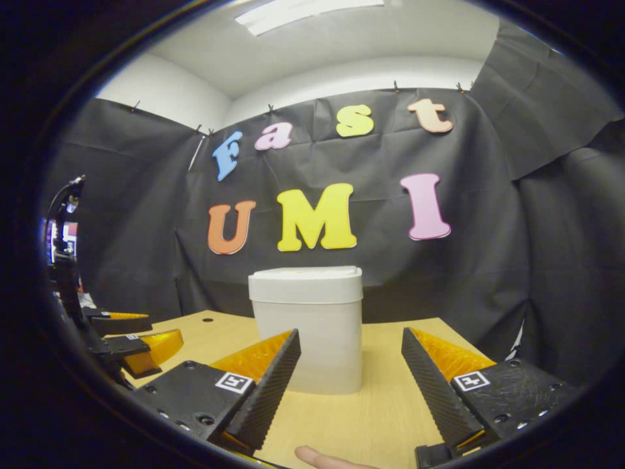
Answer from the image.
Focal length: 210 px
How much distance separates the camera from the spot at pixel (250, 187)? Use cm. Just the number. 105.8
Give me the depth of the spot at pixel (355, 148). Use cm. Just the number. 89.7
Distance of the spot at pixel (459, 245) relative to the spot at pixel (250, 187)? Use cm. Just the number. 104.0
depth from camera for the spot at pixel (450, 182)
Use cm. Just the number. 67.8
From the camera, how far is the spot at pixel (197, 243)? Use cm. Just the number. 109.3
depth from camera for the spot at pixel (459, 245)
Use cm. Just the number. 65.7
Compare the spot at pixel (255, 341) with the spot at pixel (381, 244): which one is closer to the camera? spot at pixel (255, 341)
